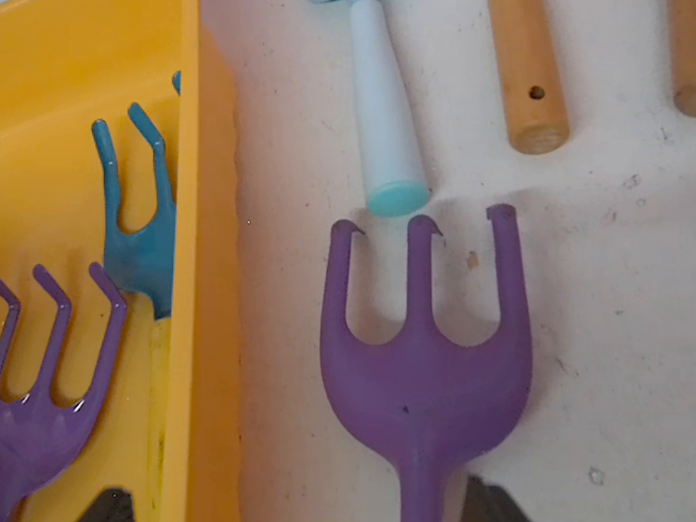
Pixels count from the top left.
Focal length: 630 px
the spot at pixel (414, 253)/the spot at pixel (171, 469) closer to camera ... the spot at pixel (171, 469)
the spot at pixel (383, 189)/the spot at pixel (75, 77) closer to camera ... the spot at pixel (383, 189)
the spot at pixel (461, 100)/the spot at pixel (487, 371) closer to camera ... the spot at pixel (487, 371)
point-to-point distance the spot at pixel (383, 189)–the spot at pixel (171, 469) ... 122 millimeters
